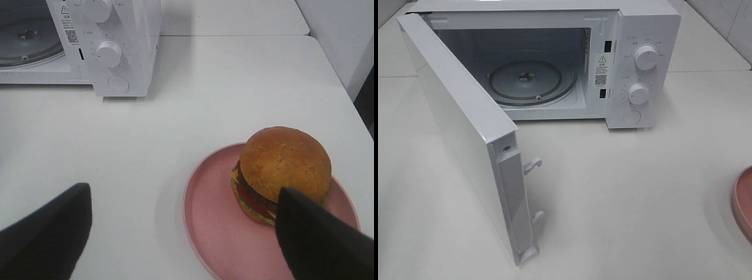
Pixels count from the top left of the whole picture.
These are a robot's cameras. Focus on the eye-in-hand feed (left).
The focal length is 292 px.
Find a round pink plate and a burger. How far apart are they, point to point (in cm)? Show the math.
Round pink plate: at (210, 219), depth: about 34.9 cm
Burger: at (284, 165), depth: about 29.5 cm
Gap in the image plane: about 9.9 cm
Depth gap = 34.9 - 29.5 = 5.4 cm
Distance = sqrt(gap in the image plane^2 + depth gap^2) = sqrt(9.9^2 + 5.4^2) = 11.3 cm
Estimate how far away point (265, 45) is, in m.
0.626
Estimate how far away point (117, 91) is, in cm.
51.1
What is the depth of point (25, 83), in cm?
53.3
